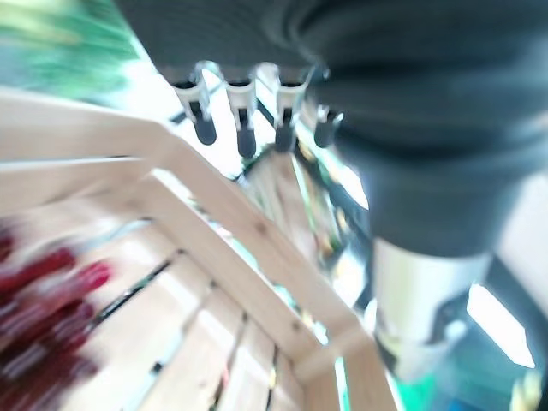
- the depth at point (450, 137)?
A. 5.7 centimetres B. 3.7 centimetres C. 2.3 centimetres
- A. 5.7 centimetres
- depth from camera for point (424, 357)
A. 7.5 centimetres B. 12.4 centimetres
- B. 12.4 centimetres
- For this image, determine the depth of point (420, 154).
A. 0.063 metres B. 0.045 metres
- A. 0.063 metres
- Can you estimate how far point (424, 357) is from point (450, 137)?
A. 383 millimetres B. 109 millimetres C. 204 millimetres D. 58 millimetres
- B. 109 millimetres
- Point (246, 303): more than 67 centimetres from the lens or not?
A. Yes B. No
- B. No
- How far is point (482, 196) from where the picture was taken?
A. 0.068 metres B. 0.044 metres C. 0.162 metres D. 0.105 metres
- A. 0.068 metres
